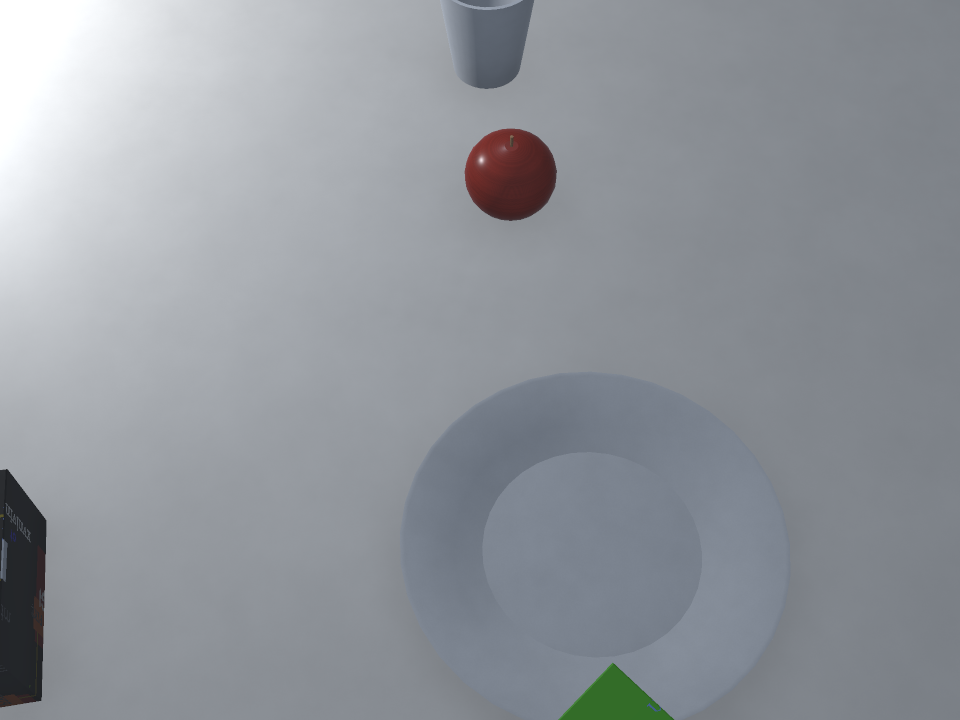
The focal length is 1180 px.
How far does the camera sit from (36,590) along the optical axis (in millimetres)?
753

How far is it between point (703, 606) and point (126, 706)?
36.7cm

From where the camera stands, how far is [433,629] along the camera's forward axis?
73.4 cm

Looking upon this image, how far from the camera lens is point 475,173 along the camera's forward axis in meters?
0.892

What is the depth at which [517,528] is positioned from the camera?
789 millimetres

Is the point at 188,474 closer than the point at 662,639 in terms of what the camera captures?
No

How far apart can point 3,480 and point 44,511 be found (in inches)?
3.16

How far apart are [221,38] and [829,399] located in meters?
0.602

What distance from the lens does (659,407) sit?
82.0cm

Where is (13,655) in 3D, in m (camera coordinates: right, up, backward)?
(-0.273, -0.173, -0.694)

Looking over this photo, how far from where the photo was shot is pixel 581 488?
31.67 inches

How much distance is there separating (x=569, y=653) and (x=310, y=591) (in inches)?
6.78

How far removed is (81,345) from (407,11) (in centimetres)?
42.1

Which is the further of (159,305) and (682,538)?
(159,305)

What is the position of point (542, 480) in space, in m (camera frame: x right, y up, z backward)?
(0.043, -0.082, -0.808)

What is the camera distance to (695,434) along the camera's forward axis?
2.660 ft

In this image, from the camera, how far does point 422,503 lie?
2.562ft

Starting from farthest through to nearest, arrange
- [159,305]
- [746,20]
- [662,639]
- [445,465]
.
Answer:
1. [746,20]
2. [159,305]
3. [445,465]
4. [662,639]

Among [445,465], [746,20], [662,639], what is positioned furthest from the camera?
[746,20]

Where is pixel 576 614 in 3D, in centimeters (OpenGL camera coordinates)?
(6.2, -16.3, -75.7)

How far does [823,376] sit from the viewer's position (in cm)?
85.5

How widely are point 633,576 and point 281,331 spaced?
1.031 ft
